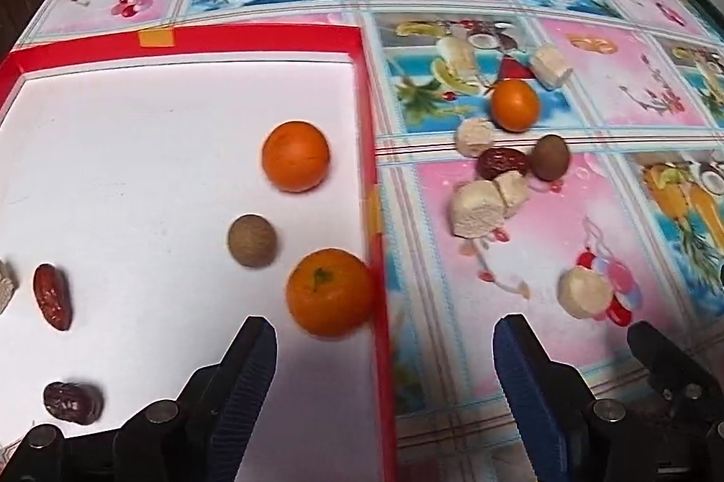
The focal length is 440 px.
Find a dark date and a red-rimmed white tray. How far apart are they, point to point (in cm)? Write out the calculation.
Dark date: at (495, 161), depth ≈ 22.7 cm
Red-rimmed white tray: at (108, 161), depth ≈ 21.0 cm
Difference in the image plane ≈ 21.1 cm
Depth difference = 22.7 - 21.0 = 1.7 cm
Total distance = √(difference in the image plane² + depth difference²) = √(21.1² + 1.7²) = 21.2 cm
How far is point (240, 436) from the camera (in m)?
0.082
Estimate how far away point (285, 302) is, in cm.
18.3
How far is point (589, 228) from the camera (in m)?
0.228
